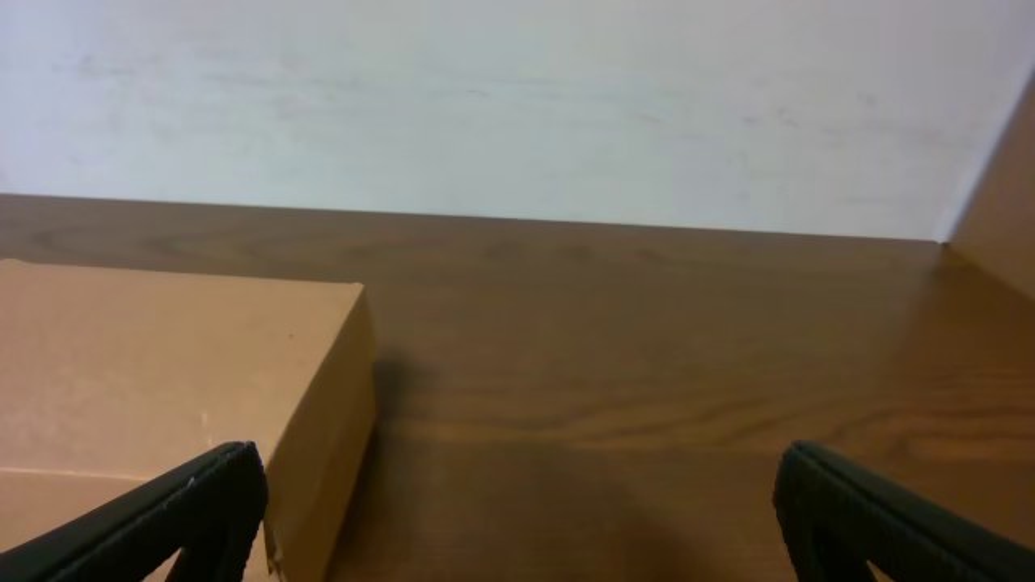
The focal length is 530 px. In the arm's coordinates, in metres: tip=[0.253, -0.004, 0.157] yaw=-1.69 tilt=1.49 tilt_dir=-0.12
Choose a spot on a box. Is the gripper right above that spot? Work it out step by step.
Box: at (164, 364)
Where the gripper would land: below the image
Gap right in the image ≈ -0.138 m
Gap up in the image ≈ 0.100 m
Image right, in the arm's axes = (cos(yaw), sin(yaw)) = (cos(-1.69), sin(-1.69)) = (-0.119, -0.993)
Image up, in the arm's axes = (-sin(yaw), cos(yaw)) = (0.993, -0.119)
Move = gap right × image right + gap up × image up = -0.138 × (-0.119, -0.993) + 0.100 × (0.993, -0.119) = (0.116, 0.125) m
Goal = tip + move = (0.253, -0.004) + (0.116, 0.125) = (0.369, 0.121) m
Distance to move = √(0.116² + 0.125²) = 0.171 m
Lined up (within 0.02 m)? 0.171 ≥ 0.02, so no
